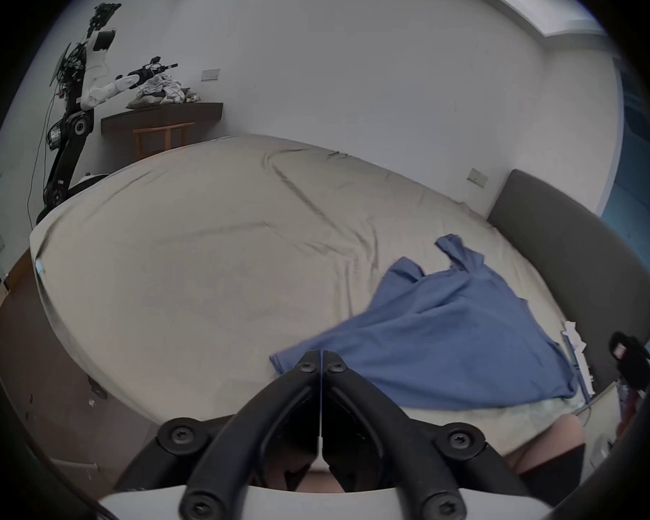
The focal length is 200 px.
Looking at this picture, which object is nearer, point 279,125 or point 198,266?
point 198,266

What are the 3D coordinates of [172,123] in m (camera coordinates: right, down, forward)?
(-0.891, -0.801, 0.784)

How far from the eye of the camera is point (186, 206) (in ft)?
1.189

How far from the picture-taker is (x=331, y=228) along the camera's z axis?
43.1 cm

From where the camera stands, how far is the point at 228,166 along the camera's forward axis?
60.5cm

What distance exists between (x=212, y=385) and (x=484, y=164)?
180.0 cm

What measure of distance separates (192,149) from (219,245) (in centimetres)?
78.2

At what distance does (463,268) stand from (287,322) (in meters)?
0.469

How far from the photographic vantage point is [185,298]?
21.3 cm

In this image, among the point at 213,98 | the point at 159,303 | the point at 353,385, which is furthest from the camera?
the point at 213,98

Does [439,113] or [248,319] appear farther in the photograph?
[439,113]

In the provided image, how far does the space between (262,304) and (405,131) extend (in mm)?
1405

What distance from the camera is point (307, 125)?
1.197 m

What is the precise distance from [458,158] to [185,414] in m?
1.714

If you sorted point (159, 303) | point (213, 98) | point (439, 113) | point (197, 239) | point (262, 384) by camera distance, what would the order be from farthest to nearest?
point (213, 98) > point (439, 113) > point (197, 239) > point (159, 303) > point (262, 384)

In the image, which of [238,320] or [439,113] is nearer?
[238,320]

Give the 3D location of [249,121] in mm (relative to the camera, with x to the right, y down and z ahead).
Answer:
(-554, -1026, 1209)

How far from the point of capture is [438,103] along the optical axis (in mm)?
944

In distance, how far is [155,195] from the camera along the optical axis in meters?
0.365

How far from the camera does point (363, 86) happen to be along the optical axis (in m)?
0.984

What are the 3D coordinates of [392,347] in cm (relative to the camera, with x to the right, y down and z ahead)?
(8.5, 11.0, 23.2)

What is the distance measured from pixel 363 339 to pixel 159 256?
31.9cm

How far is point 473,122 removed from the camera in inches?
37.27
